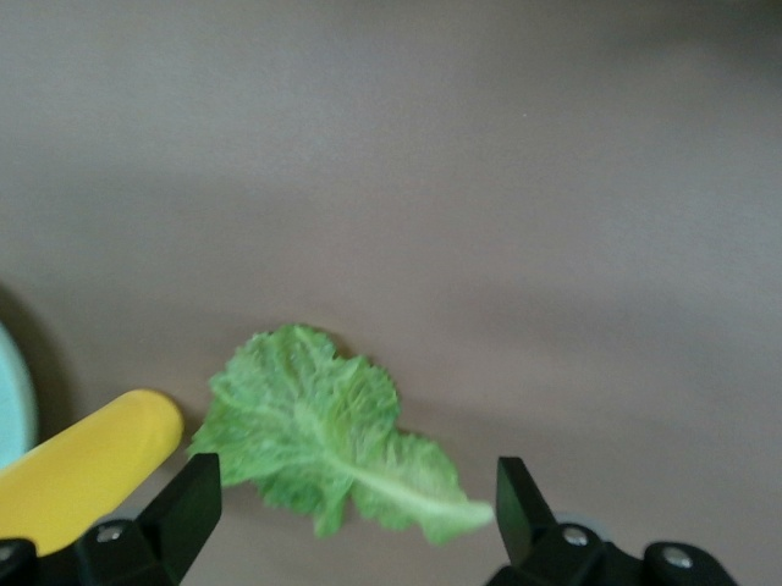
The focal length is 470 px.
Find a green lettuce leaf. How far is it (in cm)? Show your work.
Position in the image: (299, 424)
Endpoints: (212, 377), (486, 522)
Apparent size = sqrt((486 - 212)^2 + (522 - 377)^2) = 310 px
Real size ≈ 17.2 cm
Depth = focal length * real size / apparent size = 470 * 17.2 / 310 = 26.1 cm
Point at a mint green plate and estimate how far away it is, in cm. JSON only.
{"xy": [17, 397], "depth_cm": 26.8}
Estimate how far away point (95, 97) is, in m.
0.26
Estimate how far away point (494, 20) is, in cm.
23.8
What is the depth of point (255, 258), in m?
0.27
